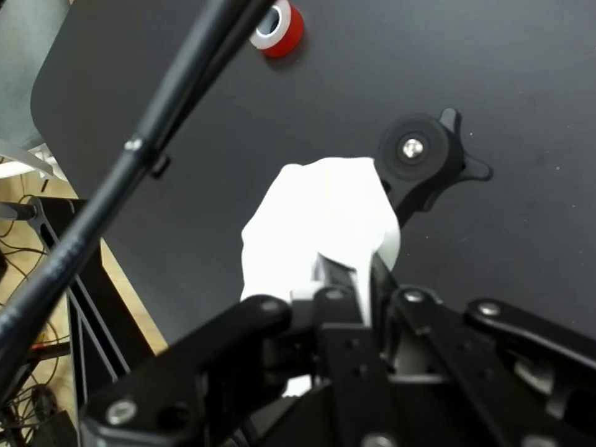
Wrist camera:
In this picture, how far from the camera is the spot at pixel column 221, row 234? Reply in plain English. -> In this image, the depth of the spot at pixel column 221, row 234 is roughly 0.503 metres.
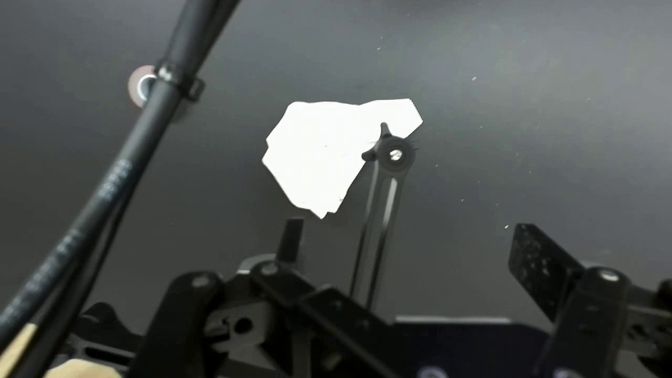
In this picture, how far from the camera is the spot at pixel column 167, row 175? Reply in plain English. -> In this image, the depth of the spot at pixel column 167, row 175 is roughly 0.488 metres.
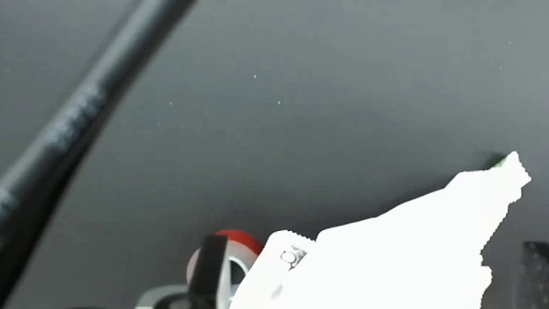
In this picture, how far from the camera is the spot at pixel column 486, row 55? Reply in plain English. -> In this image, the depth of the spot at pixel column 486, row 55 is roughly 0.328 metres.
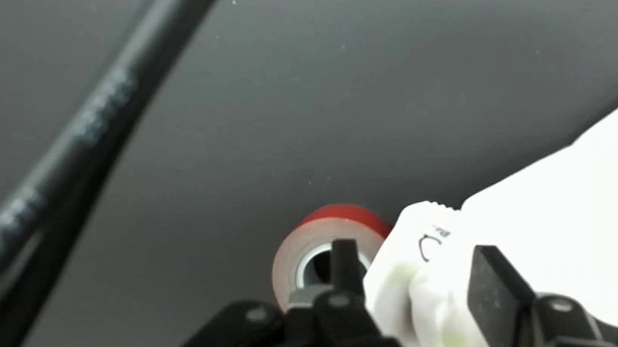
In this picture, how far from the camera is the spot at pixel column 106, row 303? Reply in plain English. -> In this image, the depth of the spot at pixel column 106, row 303 is roughly 0.270 metres.
